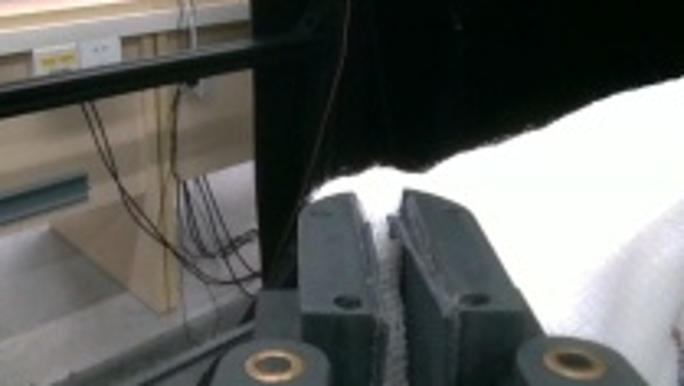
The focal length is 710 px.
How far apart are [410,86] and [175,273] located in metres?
0.701

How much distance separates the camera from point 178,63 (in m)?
1.066

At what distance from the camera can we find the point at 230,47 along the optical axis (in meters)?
1.145

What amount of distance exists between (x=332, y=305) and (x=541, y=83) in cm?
121.2

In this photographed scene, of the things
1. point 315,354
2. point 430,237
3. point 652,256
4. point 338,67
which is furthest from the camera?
point 338,67

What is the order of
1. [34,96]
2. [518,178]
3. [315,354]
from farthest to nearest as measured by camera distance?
[34,96], [518,178], [315,354]

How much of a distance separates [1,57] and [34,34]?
68mm

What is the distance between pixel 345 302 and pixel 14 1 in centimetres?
139.3

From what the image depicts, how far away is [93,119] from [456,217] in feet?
4.444

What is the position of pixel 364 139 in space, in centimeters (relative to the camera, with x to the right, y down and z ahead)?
(4.3, -10.5, 139.3)

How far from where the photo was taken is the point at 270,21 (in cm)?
128.6

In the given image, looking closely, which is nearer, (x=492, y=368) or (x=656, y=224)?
(x=492, y=368)

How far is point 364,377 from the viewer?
80 mm

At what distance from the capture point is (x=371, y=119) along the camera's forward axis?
138.2cm

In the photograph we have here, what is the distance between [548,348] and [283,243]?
1.409 m

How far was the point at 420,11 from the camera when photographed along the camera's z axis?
52.06 inches

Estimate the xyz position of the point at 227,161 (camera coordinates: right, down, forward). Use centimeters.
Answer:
(-26.6, -7.1, 163.3)

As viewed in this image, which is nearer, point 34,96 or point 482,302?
point 482,302

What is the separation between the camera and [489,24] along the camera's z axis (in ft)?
4.156

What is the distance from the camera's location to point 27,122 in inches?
50.39

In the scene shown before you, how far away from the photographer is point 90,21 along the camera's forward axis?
1276 millimetres

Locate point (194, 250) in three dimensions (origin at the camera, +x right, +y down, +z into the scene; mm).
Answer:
(-364, 141, 1731)

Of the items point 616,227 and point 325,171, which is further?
point 325,171
